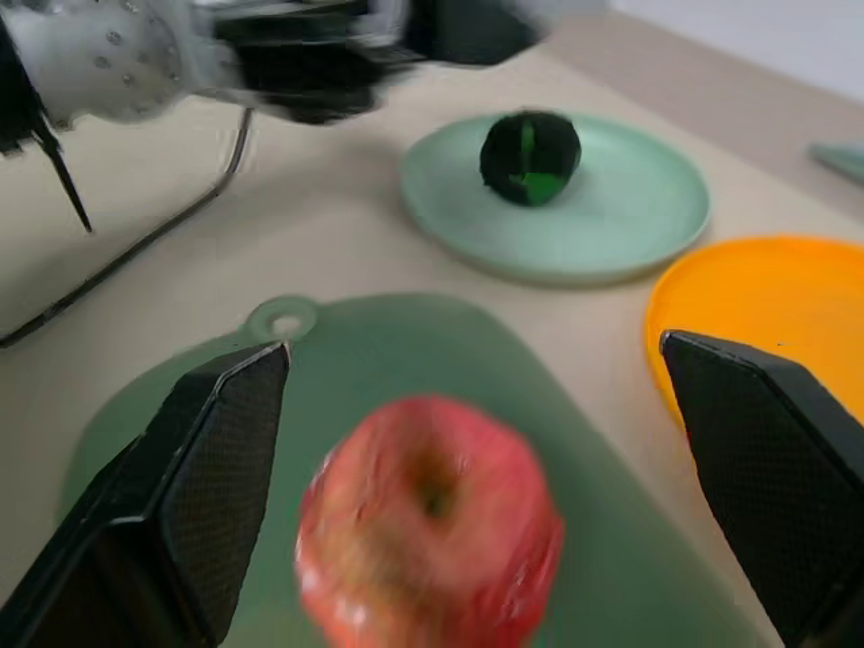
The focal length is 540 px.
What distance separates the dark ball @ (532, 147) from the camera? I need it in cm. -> 32 cm.
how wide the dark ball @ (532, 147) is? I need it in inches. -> 2 in.
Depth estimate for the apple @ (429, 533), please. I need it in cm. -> 14 cm.
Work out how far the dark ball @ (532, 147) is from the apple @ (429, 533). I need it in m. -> 0.25 m.
